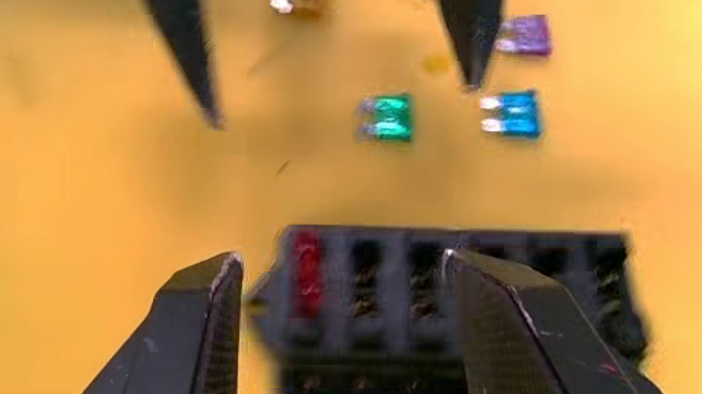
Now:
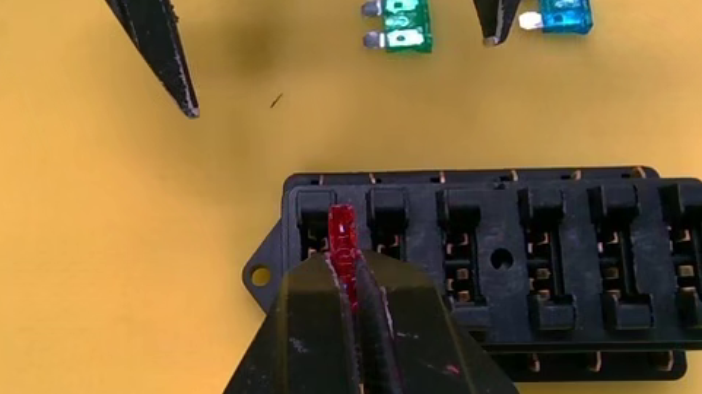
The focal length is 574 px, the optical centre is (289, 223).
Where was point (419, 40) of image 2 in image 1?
[402, 131]
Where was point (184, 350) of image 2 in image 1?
hidden
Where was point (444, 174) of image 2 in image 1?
[412, 228]
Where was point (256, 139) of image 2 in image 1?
[263, 197]
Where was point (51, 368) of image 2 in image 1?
[66, 369]
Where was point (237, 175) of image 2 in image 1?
[244, 224]
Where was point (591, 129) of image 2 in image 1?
[541, 212]
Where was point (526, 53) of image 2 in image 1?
[488, 150]
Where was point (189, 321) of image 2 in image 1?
hidden
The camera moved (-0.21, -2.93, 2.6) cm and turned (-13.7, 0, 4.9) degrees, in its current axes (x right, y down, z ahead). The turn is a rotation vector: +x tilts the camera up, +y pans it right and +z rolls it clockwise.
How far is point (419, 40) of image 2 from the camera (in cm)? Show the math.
Match in image 1: (402, 131)
Lens distortion: small
With the camera's turn undone = (402, 131) rotated by (13.7, 0, -4.9) degrees = (395, -29)
Shift in y = -29 − 40 = -69 px
Pixels from centre = -29 − 223 = -252 px
Depth = (focal length × move down − pixels from centre × move ahead) / shift = (574 × (-2.93) − (-252) × 2.6) / (-69) = (-1681.82 − (-655.2)) / (-69) = -1026.62 / (-69) = 14.9 cm
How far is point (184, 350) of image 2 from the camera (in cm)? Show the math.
Match in image 1: hidden, so can't triangulate
Depth by eye ≈ 14.3 cm
